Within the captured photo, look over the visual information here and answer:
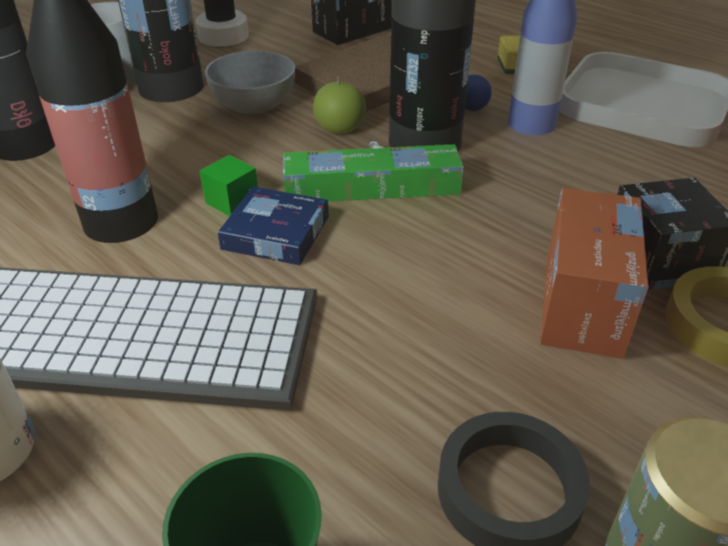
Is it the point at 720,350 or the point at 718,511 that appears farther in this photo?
the point at 720,350

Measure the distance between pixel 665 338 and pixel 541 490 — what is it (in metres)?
0.20

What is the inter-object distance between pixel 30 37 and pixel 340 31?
0.56 metres

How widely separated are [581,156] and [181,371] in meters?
0.53

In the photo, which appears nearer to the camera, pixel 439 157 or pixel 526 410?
pixel 526 410

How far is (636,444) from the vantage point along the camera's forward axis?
20.48 inches

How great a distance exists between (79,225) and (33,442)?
28.0 cm

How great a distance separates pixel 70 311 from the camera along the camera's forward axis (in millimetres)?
605

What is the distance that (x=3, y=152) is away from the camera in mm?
818

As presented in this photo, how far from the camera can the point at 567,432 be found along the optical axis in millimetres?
528

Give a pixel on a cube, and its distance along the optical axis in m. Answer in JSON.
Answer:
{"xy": [227, 183], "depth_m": 0.713}

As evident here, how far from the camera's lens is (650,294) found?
0.65 metres

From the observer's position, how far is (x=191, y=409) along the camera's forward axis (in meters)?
0.55

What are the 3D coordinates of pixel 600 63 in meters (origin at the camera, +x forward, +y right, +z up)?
(1.003, 0.336, 0.298)

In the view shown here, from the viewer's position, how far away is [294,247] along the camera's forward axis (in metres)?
0.66

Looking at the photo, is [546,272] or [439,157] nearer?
[546,272]

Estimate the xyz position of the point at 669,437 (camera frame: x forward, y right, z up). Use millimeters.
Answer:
(392, 170, -91)

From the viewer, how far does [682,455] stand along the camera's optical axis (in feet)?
1.26
